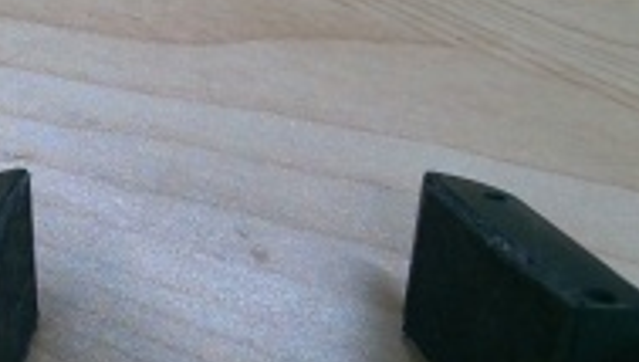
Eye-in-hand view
How far are point (191, 238) and point (610, 164) from each other (m)? Digits only.
0.074
How far are point (292, 126) and point (583, 323) from each other (m)? Digits only.
0.069
How far are point (194, 76) and point (82, 72) from each other (m)? Digits only.
0.020
i need the depth for point (153, 296)
Use m. Digits only.
0.111
